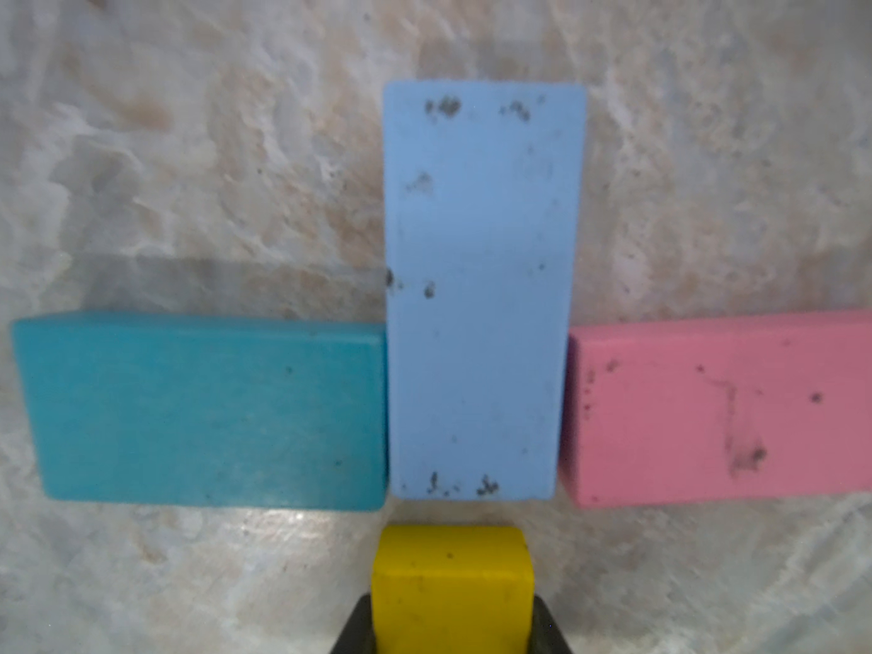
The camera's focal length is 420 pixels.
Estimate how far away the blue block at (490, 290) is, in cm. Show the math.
Physical span ~ 2.9 cm
Endpoints: (386, 288), (571, 292)
Apparent span = sqrt((571 - 386)**2 + (292 - 288)**2) = 185 px
Distance from the camera = focal length * physical span / apparent span = 420 * 2.9 / 185 = 6.6 cm
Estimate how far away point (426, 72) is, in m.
0.071
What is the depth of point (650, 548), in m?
0.095
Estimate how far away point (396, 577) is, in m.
0.077
